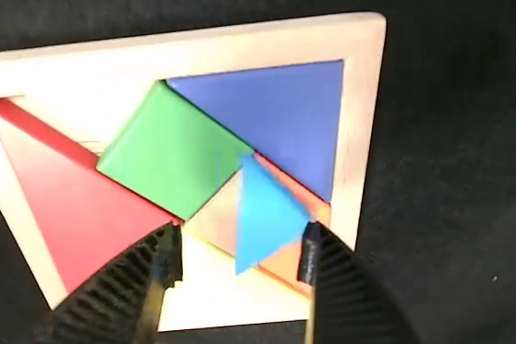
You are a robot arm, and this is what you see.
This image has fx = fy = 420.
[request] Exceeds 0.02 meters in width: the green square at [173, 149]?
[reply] yes
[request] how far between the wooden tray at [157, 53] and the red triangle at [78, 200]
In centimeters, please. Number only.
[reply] 5.9
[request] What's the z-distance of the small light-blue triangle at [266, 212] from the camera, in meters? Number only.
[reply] 0.140
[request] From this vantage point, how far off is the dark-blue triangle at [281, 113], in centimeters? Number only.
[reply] 12.8
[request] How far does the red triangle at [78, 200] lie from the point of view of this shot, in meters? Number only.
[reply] 0.143
